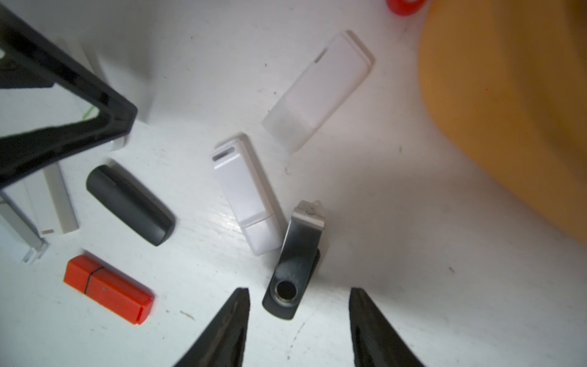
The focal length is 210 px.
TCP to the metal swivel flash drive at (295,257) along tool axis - 0.013 meters
